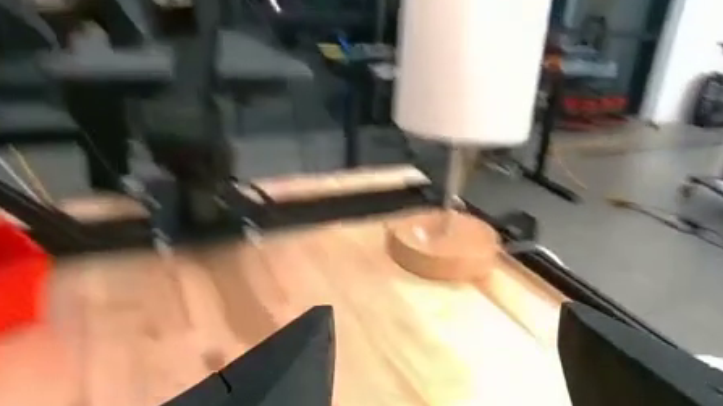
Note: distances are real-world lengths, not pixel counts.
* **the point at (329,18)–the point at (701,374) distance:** 399.9 centimeters
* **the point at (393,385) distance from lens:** 45.8 centimeters
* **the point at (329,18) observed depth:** 383.2 centimeters
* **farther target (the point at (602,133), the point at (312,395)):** The point at (602,133)
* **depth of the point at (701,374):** 6.8 centimeters
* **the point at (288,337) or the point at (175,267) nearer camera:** The point at (288,337)
